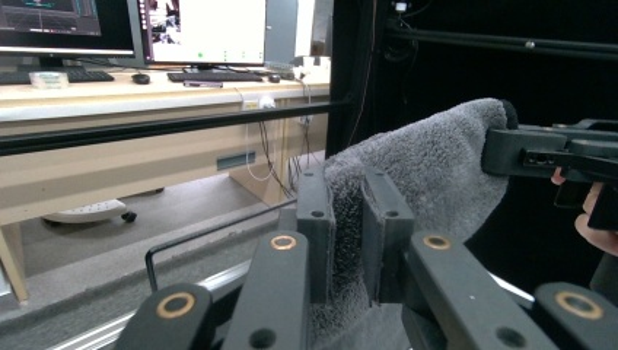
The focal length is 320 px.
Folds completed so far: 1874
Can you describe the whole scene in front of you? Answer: My dark gripper jaws are in the foreground, with a fuzzy grey cloth just beyond them that is also held by another gripper on the right. In the background on the left is a light wooden desk with two monitors and keyboards, and the area behind the cloth on the right is dark.
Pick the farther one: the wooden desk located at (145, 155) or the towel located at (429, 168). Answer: the wooden desk
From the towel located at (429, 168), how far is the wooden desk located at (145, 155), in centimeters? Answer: around 137 cm
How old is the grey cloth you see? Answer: I can't tell its age from the photo.
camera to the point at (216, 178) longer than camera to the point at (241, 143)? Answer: yep
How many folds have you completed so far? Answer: 1874 folds
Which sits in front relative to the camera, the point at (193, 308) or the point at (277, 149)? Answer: the point at (193, 308)
